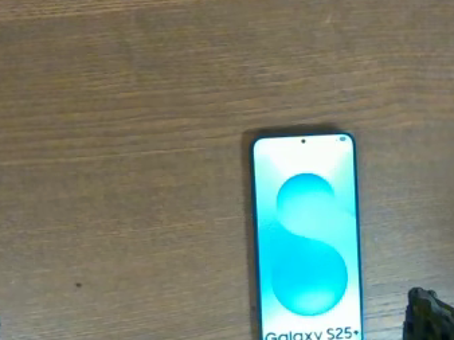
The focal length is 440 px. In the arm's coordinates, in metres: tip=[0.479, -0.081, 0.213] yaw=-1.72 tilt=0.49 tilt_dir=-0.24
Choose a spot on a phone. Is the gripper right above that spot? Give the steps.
Phone: pixel (305, 172)
Going straight down, the gripper lands at: (189, 216)
Error right in the image ~ 0.082 m
Error up in the image ~ 0.034 m
Image right, in the arm's axes = (cos(yaw), sin(yaw)) = (cos(-1.72), sin(-1.72)) = (-0.149, -0.989)
Image up, in the arm's axes = (-sin(yaw), cos(yaw)) = (0.989, -0.149)
Move = error right * image right + error up * image up = 0.082 * (-0.149, -0.989) + 0.034 * (0.989, -0.149) = (0.021, -0.086) m
Target = tip + move = (0.479, -0.081) + (0.021, -0.086) = (0.500, -0.167) m
Length of the move = sqrt(0.021**2 + (-0.086)**2) = 0.089 m
Lined up (within 0.02 m)? 0.089 >= 0.02, so no
